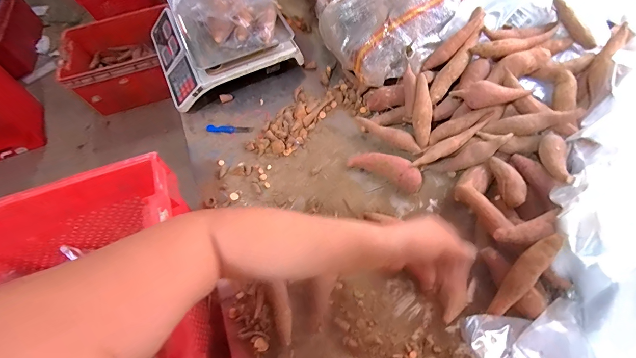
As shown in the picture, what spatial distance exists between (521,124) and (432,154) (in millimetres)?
167

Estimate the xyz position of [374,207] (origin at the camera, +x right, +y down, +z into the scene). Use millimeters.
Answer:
(114, 57, 644)

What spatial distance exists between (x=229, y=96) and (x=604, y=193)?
75.2 cm

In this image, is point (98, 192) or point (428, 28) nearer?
point (98, 192)

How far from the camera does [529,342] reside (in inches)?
18.38

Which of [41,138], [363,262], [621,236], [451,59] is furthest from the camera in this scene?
[41,138]

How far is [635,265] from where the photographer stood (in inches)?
17.05

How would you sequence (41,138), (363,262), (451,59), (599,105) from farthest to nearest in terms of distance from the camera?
(41,138) > (451,59) > (599,105) > (363,262)

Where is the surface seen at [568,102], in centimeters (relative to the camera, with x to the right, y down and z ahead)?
(47.6, -14.5, 60.8)

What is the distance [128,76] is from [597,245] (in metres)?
1.975

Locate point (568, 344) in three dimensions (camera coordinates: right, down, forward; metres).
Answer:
(0.367, 0.242, 0.469)

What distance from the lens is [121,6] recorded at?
198.8 cm

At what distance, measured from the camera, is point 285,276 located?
377 millimetres

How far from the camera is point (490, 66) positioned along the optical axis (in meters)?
0.663

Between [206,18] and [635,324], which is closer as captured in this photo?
[635,324]

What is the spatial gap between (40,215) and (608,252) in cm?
91.0

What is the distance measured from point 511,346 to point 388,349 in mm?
179

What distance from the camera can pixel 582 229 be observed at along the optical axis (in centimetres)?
46.9

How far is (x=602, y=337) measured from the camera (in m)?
0.466

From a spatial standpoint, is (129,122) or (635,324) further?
(129,122)

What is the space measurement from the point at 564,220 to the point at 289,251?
1.382ft

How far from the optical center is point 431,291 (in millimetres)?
551

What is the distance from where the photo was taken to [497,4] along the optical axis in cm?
66.8
